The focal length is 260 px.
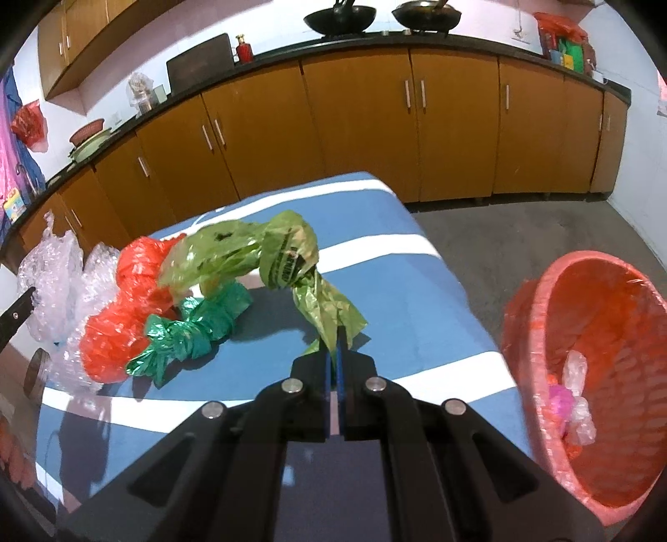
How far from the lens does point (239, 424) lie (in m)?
0.065

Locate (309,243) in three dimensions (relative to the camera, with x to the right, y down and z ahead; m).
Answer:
(-0.010, -0.013, 0.115)

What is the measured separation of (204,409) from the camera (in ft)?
0.205

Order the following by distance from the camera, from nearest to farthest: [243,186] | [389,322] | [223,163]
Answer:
1. [389,322]
2. [223,163]
3. [243,186]

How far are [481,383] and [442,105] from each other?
3.159ft

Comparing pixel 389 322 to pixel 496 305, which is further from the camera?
pixel 496 305

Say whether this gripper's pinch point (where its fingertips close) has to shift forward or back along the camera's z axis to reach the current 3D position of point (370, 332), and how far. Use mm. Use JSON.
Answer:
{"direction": "forward", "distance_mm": 39}

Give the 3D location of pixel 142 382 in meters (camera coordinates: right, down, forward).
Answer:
(-0.170, 0.099, 0.166)

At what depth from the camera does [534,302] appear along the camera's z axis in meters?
0.152

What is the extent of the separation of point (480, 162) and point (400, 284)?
3.338ft

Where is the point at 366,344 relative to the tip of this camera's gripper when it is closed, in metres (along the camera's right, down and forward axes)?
(0.022, 0.011, 0.034)

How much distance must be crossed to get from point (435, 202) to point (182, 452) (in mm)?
1272

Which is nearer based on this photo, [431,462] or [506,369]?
[431,462]

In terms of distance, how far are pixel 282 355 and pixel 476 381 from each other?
0.130 meters

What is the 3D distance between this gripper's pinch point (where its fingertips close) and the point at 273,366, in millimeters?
62

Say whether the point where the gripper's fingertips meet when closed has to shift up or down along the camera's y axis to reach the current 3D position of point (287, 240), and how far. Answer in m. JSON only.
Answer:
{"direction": "up", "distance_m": 0.050}

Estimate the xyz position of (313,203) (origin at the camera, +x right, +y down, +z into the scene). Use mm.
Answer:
(-23, -83, 301)

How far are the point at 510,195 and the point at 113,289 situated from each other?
4.926ft

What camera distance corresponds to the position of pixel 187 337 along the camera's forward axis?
15.8cm

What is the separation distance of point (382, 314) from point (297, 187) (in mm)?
242

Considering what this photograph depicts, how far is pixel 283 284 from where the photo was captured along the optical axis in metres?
0.113

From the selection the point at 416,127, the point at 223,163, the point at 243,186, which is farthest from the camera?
the point at 243,186

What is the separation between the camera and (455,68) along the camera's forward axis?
61.8 cm

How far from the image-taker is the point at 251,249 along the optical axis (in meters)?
0.125

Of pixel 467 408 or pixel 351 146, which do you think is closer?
pixel 467 408

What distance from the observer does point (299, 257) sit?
0.112m

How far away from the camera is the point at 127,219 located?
3.352 feet
